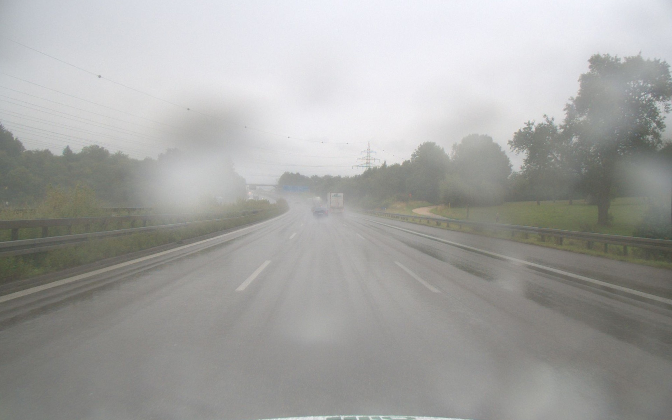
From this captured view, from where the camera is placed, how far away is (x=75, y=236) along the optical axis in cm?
1495

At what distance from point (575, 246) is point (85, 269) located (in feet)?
58.3

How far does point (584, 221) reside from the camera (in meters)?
22.3

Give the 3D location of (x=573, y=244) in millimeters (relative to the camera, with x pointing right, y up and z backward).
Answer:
(9965, -1555, -24301)

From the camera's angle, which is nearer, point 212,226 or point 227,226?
point 212,226

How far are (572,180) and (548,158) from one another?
4.96m

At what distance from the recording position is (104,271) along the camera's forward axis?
44.0 feet

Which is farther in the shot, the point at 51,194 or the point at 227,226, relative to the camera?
the point at 227,226

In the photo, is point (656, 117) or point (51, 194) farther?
point (656, 117)

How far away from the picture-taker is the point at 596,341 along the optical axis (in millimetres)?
6686

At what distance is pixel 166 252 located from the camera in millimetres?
18645

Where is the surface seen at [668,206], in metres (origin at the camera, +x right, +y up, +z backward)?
(12.01, 0.00, -20.76)

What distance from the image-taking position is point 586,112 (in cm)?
5593

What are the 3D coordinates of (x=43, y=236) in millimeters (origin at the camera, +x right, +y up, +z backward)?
(-7428, -701, -14085)

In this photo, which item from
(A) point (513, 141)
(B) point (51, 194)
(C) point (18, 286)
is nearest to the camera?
(C) point (18, 286)

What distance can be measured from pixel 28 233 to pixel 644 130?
5380 cm

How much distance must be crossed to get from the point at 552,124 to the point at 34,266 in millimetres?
61539

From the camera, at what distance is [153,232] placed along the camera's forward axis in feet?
69.1

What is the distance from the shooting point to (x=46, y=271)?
12.3 metres

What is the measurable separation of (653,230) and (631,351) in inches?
681

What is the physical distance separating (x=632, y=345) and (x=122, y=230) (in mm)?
15977

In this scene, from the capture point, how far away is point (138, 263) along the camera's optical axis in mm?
15583

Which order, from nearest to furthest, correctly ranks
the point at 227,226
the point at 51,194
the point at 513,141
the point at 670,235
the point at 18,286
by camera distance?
1. the point at 18,286
2. the point at 51,194
3. the point at 670,235
4. the point at 227,226
5. the point at 513,141
